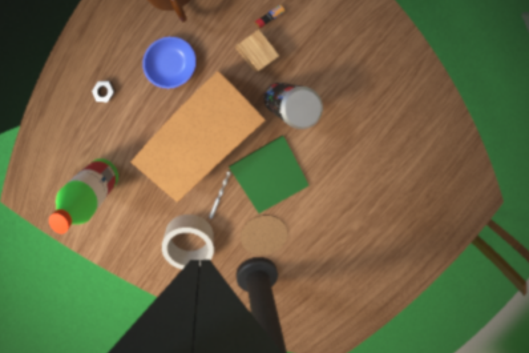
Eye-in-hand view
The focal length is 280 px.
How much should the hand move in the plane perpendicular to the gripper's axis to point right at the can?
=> Right 94 millimetres, up 37 millimetres
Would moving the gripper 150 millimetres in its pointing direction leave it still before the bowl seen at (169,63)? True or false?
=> True
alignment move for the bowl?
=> Left 71 millimetres, up 93 millimetres
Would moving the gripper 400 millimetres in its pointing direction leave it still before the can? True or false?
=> False
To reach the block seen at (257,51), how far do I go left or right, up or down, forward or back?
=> Right 60 millimetres, up 105 millimetres, forward 323 millimetres
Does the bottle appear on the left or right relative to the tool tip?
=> Left
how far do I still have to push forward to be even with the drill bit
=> 362 millimetres
